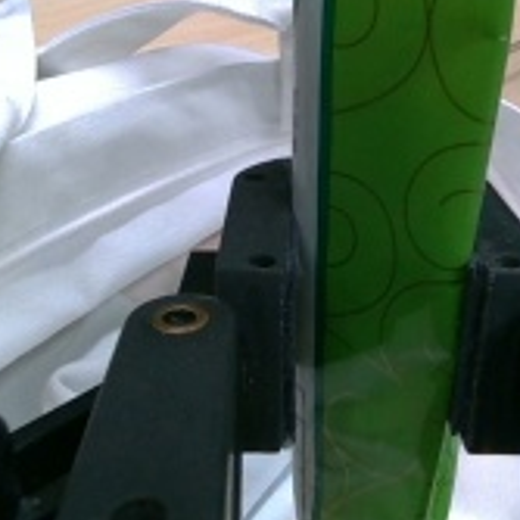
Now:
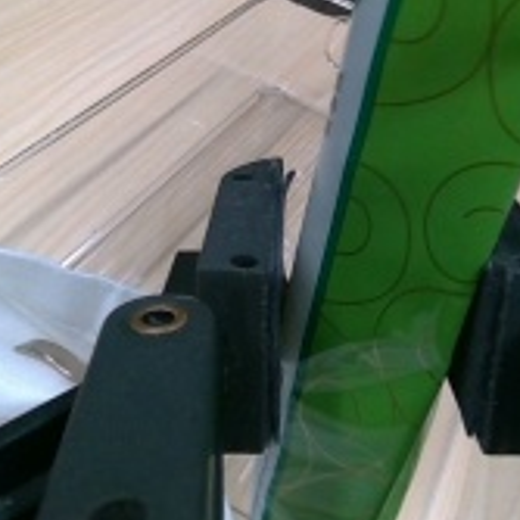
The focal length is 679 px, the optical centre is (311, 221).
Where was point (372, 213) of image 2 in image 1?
moved
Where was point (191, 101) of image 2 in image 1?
out of view
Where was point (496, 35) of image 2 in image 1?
moved
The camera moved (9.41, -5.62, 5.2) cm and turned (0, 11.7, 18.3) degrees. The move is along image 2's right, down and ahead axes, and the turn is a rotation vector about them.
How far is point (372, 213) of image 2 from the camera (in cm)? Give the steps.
In image 1: it moved, so can't triangulate
Depth by eye ≈ 8.2 cm
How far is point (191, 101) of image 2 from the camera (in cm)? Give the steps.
In image 1: out of view, so can't triangulate
Depth by eye ≈ 42.3 cm
